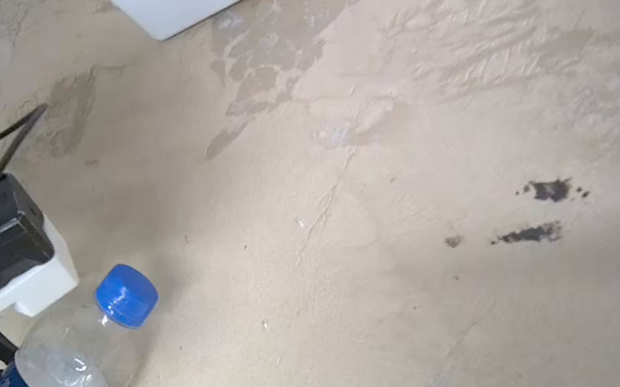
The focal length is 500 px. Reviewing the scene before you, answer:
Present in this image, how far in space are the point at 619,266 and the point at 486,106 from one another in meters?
0.08

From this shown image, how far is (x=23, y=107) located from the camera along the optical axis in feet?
1.56

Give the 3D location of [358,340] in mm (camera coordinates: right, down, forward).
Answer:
(21, 62, 220)

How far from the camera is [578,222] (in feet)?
0.66

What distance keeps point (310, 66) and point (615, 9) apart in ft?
0.46

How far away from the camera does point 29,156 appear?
435 mm

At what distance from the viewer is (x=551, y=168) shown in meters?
0.22

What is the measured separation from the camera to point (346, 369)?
217 mm

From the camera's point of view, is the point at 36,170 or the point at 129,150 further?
the point at 36,170

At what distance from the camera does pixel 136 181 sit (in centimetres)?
34.2

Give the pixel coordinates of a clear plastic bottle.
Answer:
(70,370)

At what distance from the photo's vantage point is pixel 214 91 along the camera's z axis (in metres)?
0.34

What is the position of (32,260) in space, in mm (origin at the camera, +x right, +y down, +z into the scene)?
(-111, 25, 185)

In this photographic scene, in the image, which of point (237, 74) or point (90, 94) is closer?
point (237, 74)

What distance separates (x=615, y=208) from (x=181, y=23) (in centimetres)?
29.4

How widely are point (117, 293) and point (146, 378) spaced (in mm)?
59

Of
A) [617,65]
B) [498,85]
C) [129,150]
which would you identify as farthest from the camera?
[129,150]

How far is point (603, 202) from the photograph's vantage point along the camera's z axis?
0.20 m
